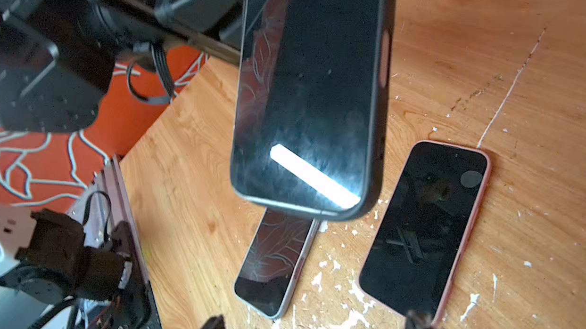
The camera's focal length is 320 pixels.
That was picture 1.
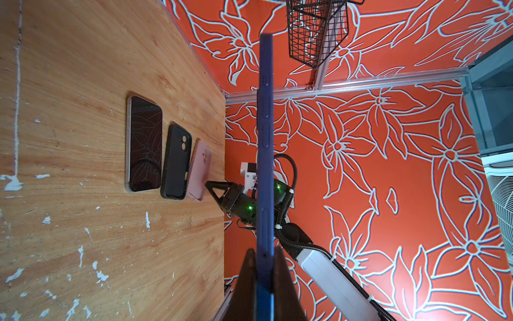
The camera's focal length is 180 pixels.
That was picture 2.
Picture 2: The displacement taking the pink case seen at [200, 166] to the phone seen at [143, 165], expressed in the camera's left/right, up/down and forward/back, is 1 in to the left, 1 in up and 8 in back.
